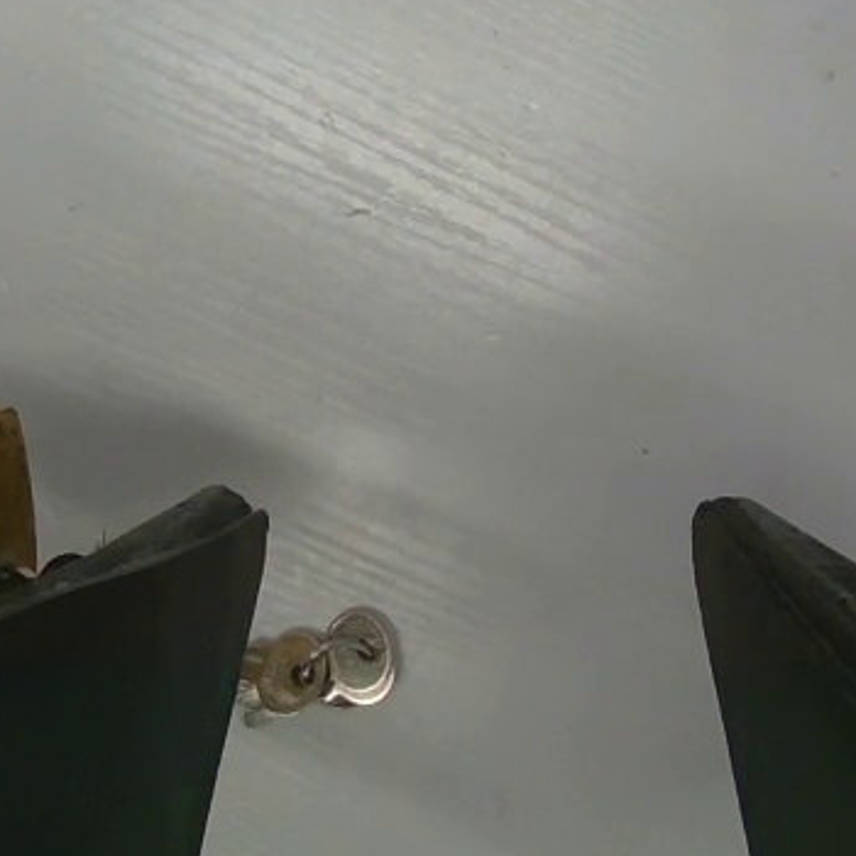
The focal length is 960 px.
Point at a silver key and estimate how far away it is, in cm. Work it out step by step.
Pixel: (360, 642)
Edges: (359, 706), (363, 611)
Size in the image = √((363 − 359)² + (706 − 611)²) = 95 px
Actual size ≈ 2.4 cm
Depth = focal length × actual size / size in the image = 960 × 2.4 / 95 = 24.3 cm
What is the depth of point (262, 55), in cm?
23.2
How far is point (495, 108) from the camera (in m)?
0.230
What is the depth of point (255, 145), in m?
0.234
